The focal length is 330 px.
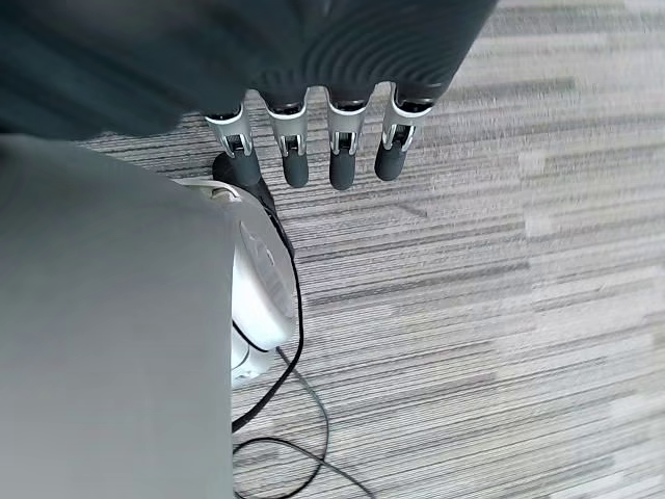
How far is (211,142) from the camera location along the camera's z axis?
444mm

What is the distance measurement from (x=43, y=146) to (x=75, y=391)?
0.076 metres

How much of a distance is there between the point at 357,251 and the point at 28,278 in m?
0.430

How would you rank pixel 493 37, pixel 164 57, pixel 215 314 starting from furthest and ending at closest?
pixel 493 37 > pixel 215 314 > pixel 164 57

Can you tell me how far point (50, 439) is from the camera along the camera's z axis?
68mm

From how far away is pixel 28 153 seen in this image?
95 mm

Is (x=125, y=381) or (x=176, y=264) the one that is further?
(x=176, y=264)

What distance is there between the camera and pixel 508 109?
0.483m

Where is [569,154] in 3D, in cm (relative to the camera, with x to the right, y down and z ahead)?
(38.5, -16.8, 49.9)

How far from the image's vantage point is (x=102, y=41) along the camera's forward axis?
58 millimetres

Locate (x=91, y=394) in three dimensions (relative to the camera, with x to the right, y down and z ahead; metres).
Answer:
(-0.053, 0.030, 0.076)

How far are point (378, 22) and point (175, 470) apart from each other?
0.110 metres

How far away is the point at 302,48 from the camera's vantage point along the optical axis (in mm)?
68

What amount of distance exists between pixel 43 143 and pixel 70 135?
0.024 m

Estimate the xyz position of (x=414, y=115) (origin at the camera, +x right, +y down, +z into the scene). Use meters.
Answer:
(0.033, -0.051, 0.112)

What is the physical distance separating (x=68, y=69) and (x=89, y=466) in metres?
0.083

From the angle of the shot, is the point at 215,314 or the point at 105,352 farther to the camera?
the point at 215,314

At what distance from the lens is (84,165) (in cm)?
10.8

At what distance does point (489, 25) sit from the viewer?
0.470 m

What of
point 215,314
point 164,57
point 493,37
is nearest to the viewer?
point 164,57

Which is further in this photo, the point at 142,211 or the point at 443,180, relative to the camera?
the point at 443,180

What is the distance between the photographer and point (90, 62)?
61 millimetres

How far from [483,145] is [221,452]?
53.2 centimetres
